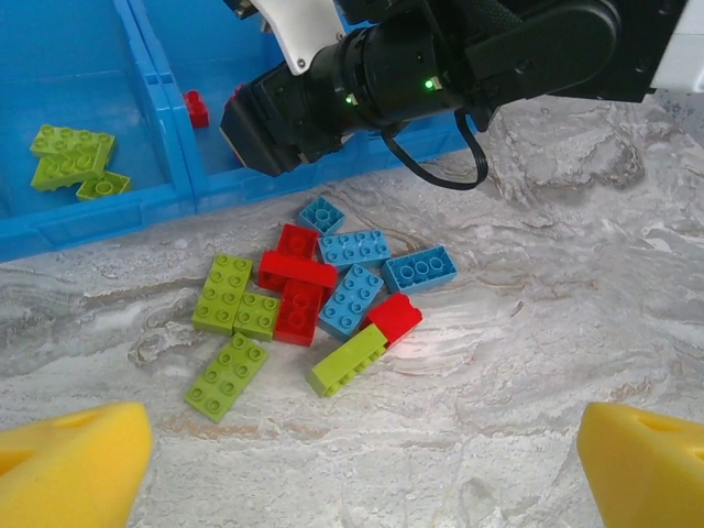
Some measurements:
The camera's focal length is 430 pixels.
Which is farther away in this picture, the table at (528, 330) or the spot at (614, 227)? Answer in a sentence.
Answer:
The spot at (614, 227) lies farther out.
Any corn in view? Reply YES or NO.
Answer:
NO
